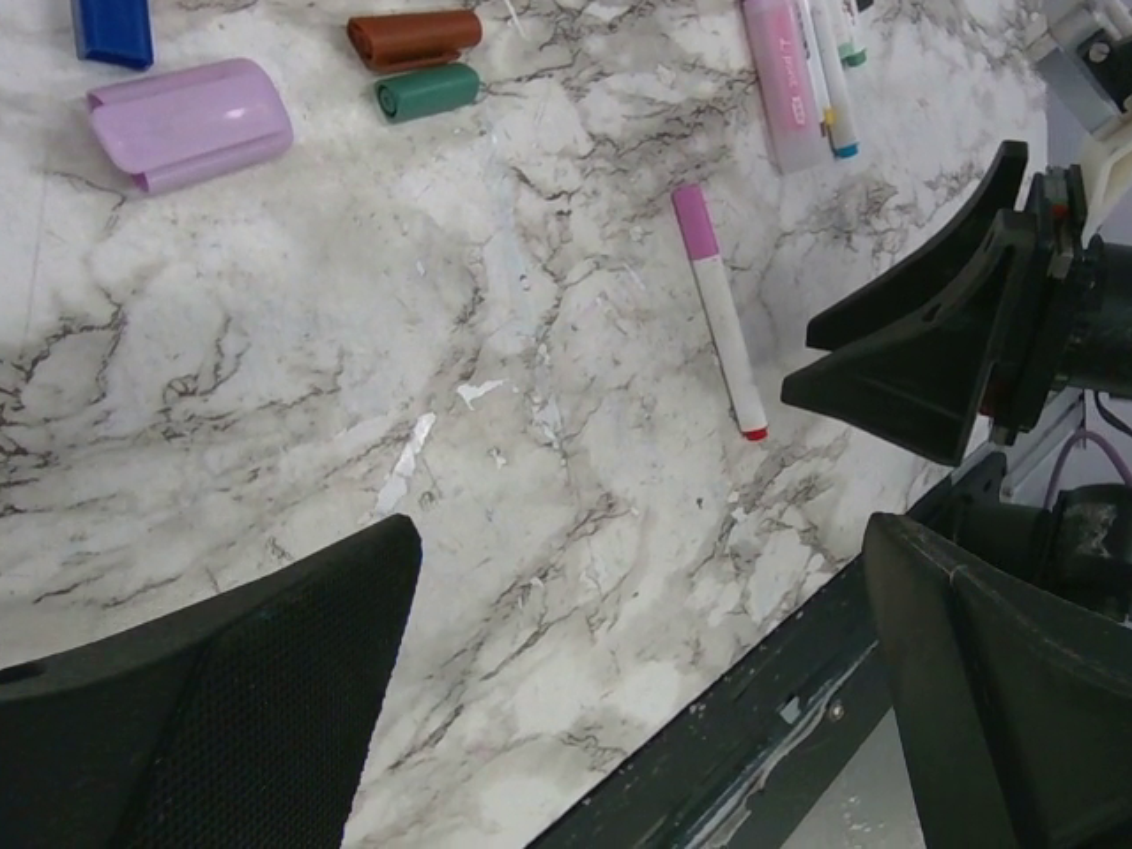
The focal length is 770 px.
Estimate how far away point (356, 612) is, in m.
0.12
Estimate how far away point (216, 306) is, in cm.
20.1
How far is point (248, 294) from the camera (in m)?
0.21
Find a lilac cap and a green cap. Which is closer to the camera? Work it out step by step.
Lilac cap: pixel (188, 124), depth ≈ 17.7 cm
Green cap: pixel (437, 89), depth ≈ 23.1 cm
Depths: 17.7 < 23.1
Closer: lilac cap
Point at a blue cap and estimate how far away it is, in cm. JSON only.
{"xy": [126, 43], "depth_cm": 17.3}
